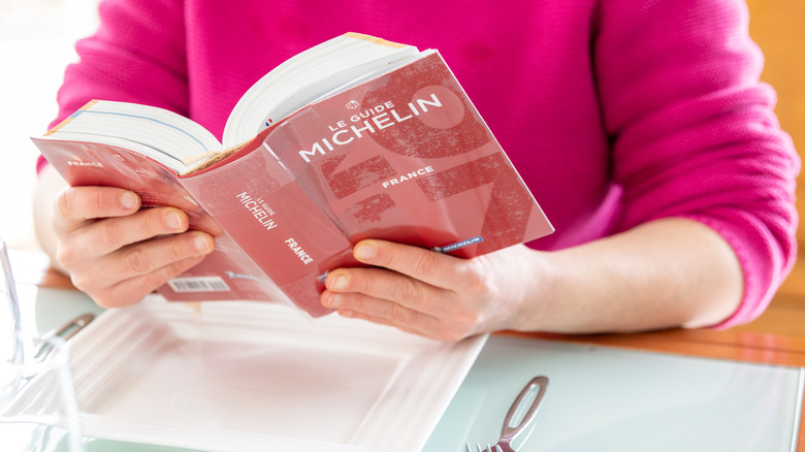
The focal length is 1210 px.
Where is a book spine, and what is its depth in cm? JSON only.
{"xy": [275, 223], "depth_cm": 70.4}
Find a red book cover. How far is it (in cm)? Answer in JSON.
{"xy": [335, 188], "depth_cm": 68.1}
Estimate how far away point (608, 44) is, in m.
0.890
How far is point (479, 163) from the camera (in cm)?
66.2
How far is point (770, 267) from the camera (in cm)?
83.9
